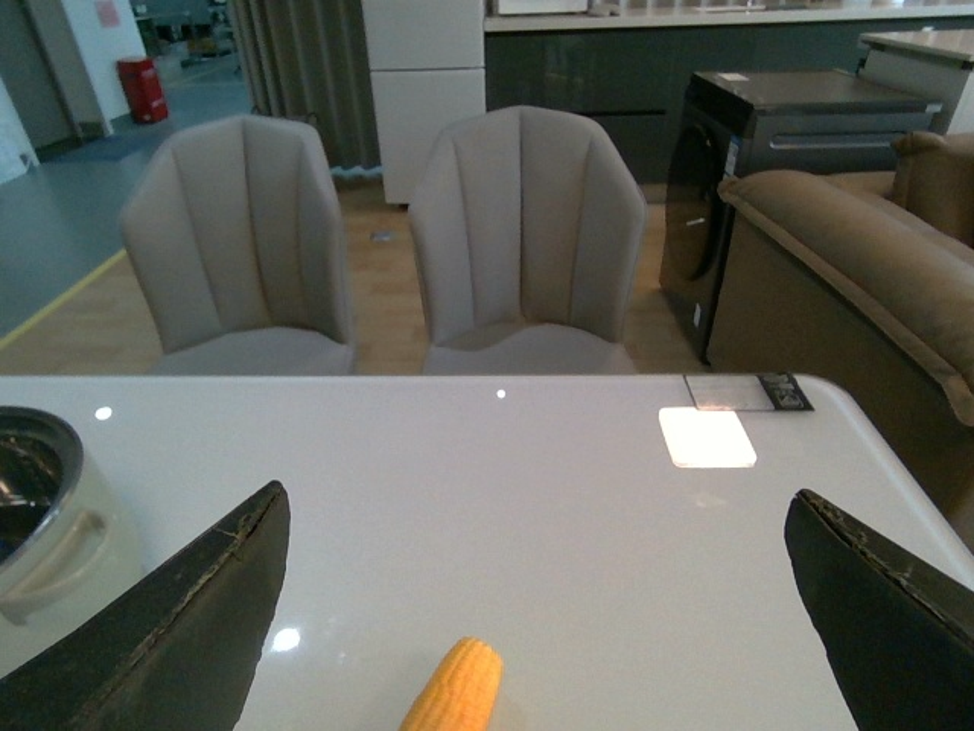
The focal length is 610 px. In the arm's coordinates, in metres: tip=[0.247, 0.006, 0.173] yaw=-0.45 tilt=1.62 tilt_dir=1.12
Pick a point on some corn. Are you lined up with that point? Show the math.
Corn: pixel (452, 690)
Where the gripper would land if lowered straight down: below the picture
Offset right in the picture ~ -0.038 m
Offset up in the picture ~ 0.164 m
Picture right, in the arm's axes = (cos(yaw), sin(yaw)) = (cos(-0.45), sin(-0.45)) = (0.900, -0.435)
Picture up, in the arm's axes = (-sin(yaw), cos(yaw)) = (0.435, 0.900)
Move = offset right * picture right + offset up * picture up = -0.038 * (0.900, -0.435) + 0.164 * (0.435, 0.900) = (0.037, 0.164) m
Goal = tip + move = (0.247, 0.006) + (0.037, 0.164) = (0.284, 0.170) m
Distance to move = sqrt(0.037**2 + 0.164**2) = 0.168 m
Lined up (within 0.02 m)? 0.168 >= 0.02, so no
